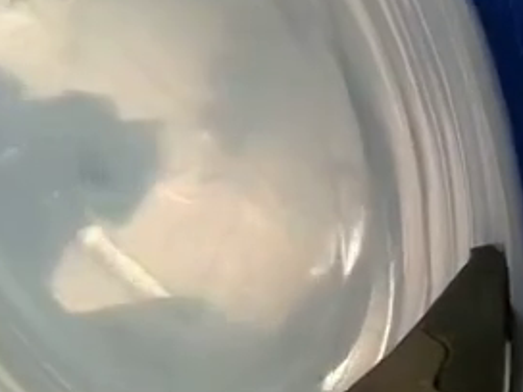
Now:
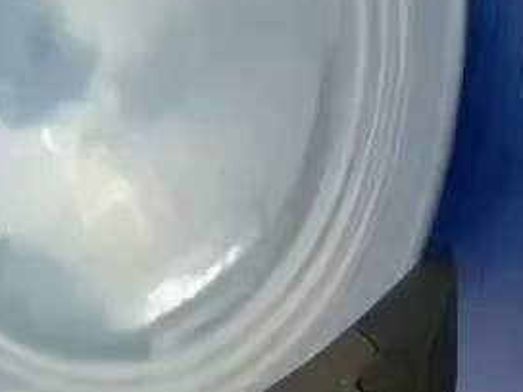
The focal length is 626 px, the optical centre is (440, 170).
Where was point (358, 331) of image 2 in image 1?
on the gripper
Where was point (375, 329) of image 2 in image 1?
on the gripper
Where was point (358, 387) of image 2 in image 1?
on the gripper
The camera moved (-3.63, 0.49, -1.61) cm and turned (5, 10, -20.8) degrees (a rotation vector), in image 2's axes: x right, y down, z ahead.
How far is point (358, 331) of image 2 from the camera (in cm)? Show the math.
Same point in image 1: it moves with the camera, so can't triangulate
Estimated depth ~ 7.3 cm
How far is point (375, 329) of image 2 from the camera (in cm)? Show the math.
Same point in image 1: it moves with the camera, so can't triangulate
Estimated depth ~ 7.3 cm
